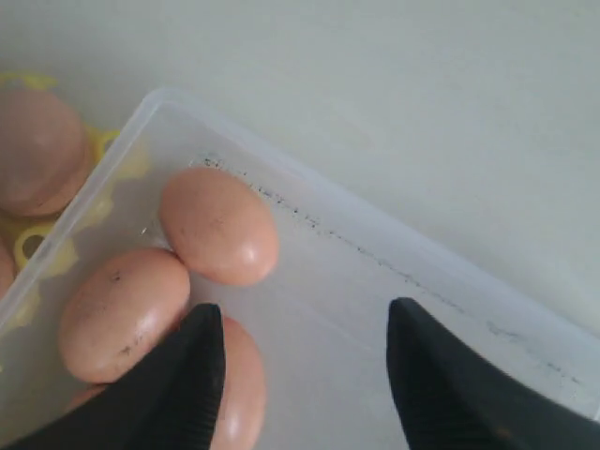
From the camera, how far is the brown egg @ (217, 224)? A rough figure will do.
Looks like 0.18 metres.
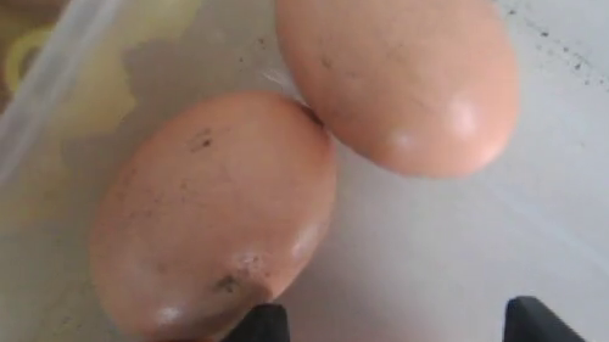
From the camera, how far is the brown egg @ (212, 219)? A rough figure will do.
Looks like 0.11 metres.
